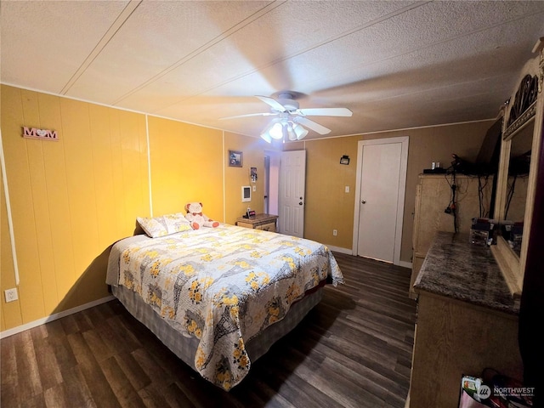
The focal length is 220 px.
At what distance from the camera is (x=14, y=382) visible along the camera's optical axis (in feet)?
5.18

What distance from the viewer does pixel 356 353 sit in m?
1.87

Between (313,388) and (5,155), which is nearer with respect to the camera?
(313,388)

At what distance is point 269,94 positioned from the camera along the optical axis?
2145 millimetres

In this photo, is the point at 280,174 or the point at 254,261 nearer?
the point at 254,261

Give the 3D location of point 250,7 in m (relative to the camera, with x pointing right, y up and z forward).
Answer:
(-0.10, 0.93, 1.04)

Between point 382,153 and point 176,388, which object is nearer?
point 176,388

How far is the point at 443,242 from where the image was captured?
2061 mm

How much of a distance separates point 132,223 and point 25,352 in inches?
56.2

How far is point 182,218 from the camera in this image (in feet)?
9.96

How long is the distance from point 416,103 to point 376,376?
8.55 ft

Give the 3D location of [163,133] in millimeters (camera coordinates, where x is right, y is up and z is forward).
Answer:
(-1512, 978, 3049)

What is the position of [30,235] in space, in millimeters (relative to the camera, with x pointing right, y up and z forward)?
(-2341, -309, 2115)

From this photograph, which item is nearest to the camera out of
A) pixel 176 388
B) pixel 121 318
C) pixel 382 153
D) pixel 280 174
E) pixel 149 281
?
pixel 176 388

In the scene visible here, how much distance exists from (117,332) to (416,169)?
14.5 feet

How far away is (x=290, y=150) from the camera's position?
4836 millimetres

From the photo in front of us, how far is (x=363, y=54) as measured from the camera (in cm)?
143

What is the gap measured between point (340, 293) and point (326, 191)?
2.18 m

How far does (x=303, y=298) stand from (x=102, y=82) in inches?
105

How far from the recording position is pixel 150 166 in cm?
293

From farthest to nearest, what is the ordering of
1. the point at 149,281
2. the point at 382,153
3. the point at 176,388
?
the point at 382,153 → the point at 149,281 → the point at 176,388

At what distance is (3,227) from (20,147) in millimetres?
741

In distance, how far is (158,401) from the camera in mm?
1448
